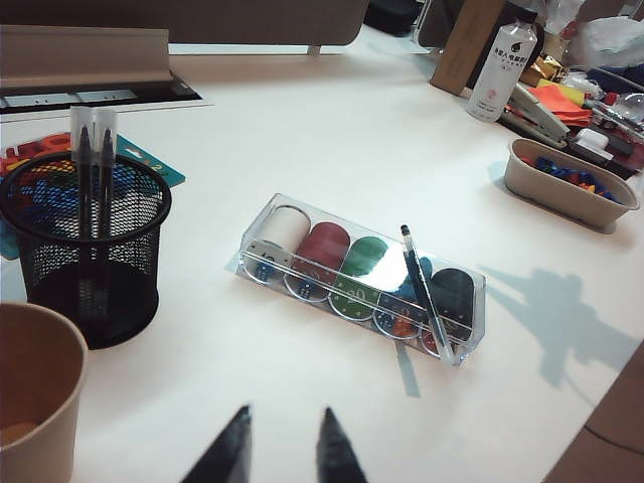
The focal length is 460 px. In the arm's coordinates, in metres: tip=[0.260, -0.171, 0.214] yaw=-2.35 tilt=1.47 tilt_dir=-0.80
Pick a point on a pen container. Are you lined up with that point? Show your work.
Pen container: at (97, 279)
Spot straight below the gripper: below the image
Offset right in the image ~ -0.109 m
Offset up in the image ~ 0.148 m
Image right, in the arm's axes = (cos(yaw), sin(yaw)) = (cos(-2.35), sin(-2.35)) = (-0.703, -0.711)
Image up, in the arm's axes = (-sin(yaw), cos(yaw)) = (0.711, -0.703)
Move = offset right * image right + offset up * image up = -0.109 * (-0.703, -0.711) + 0.148 * (0.711, -0.703) = (0.182, -0.027) m
New position = tip + move = (0.260, -0.171) + (0.182, -0.027) = (0.442, -0.198) m
Length of the move = sqrt(0.182**2 + (-0.027)**2) = 0.184 m
Lined up (within 0.02 m)? 0.184 >= 0.02, so no
